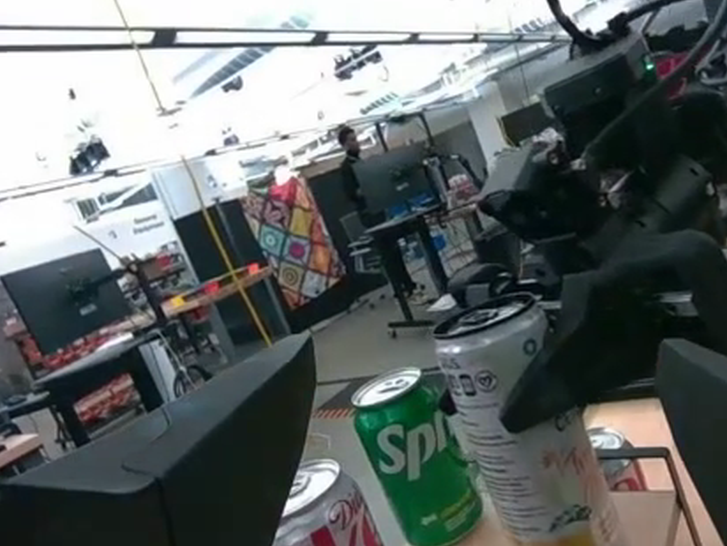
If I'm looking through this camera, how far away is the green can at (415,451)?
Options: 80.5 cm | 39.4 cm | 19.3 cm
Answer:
39.4 cm
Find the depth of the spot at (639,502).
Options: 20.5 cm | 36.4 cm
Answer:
36.4 cm
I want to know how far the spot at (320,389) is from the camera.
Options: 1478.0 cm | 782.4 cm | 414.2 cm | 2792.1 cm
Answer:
414.2 cm
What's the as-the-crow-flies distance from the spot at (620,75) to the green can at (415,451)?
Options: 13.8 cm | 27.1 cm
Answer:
27.1 cm
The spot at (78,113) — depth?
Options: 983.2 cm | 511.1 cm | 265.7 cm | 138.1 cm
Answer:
511.1 cm
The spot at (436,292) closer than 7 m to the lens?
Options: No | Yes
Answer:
Yes
